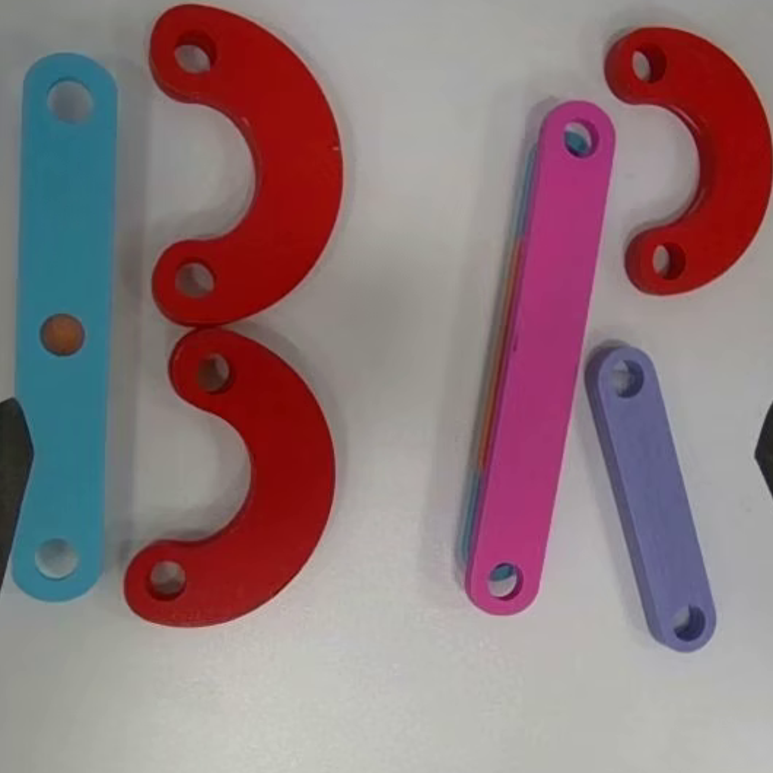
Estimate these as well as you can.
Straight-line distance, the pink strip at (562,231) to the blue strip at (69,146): 12.0 centimetres.
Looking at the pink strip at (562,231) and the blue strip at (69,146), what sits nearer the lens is the blue strip.
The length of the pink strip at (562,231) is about 13.1 centimetres.
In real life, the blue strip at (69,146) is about 12.0 centimetres long.
